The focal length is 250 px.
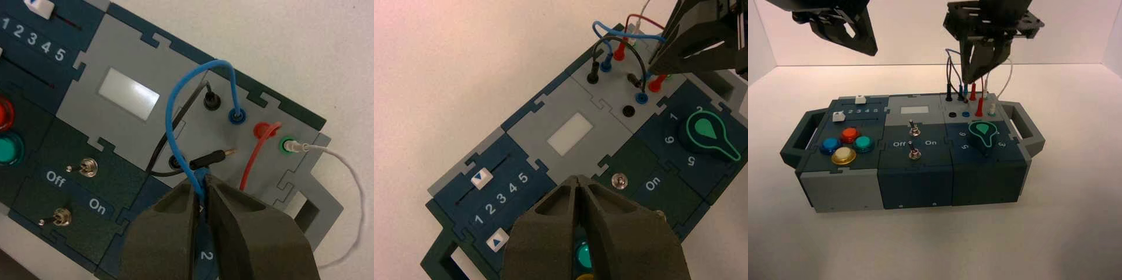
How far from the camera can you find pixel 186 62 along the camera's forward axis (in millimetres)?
201

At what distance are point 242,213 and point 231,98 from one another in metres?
0.126

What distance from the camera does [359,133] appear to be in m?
0.269

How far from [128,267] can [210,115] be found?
0.484 ft

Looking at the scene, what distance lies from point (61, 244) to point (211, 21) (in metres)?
0.277

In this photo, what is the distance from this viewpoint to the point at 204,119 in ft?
0.662

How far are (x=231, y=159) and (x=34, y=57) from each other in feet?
0.634

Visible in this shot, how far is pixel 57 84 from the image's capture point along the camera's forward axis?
21.7cm

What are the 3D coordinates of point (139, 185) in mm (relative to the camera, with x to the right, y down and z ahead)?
(-41, 39, 213)

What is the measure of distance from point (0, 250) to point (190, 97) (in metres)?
0.547

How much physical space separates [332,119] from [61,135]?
276mm

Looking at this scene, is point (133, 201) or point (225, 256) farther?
point (133, 201)

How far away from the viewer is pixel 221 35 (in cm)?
27.9

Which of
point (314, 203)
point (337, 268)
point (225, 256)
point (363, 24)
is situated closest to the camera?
point (225, 256)

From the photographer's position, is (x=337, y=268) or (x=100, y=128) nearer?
(x=100, y=128)

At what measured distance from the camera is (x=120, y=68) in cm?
20.8

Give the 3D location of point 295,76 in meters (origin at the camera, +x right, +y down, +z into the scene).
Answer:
(0.119, -0.070, 0.272)

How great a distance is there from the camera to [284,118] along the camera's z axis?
193 mm

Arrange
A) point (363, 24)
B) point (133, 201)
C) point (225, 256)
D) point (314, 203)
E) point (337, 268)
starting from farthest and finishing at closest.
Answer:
point (337, 268) > point (363, 24) > point (133, 201) > point (314, 203) > point (225, 256)

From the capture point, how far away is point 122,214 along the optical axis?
21.7 centimetres

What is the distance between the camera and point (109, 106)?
0.212 meters

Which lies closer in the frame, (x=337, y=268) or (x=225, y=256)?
(x=225, y=256)

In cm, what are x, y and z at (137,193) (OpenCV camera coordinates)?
(-4.3, 4.6, 21.4)
